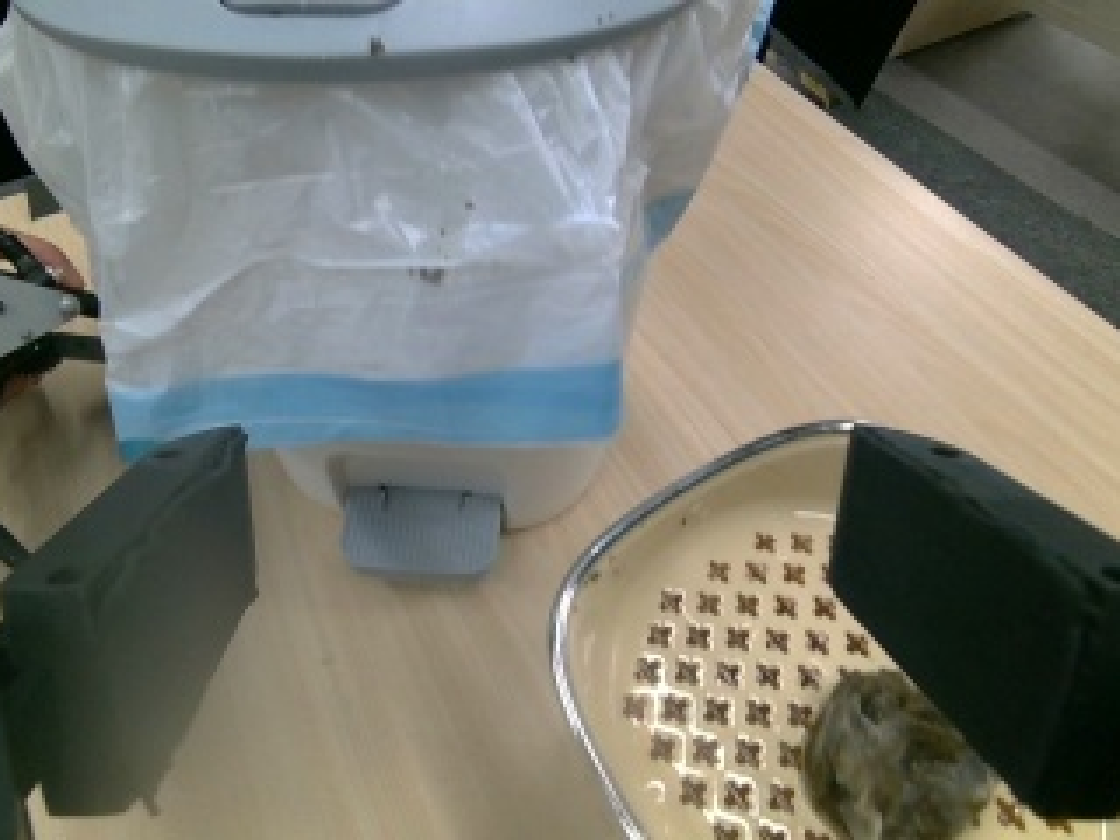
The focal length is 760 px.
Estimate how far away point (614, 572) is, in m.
0.215
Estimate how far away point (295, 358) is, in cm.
19.8
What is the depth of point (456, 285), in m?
0.168
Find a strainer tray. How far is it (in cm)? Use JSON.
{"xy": [712, 698], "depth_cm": 21.2}
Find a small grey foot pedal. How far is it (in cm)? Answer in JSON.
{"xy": [421, 530], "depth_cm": 32.8}
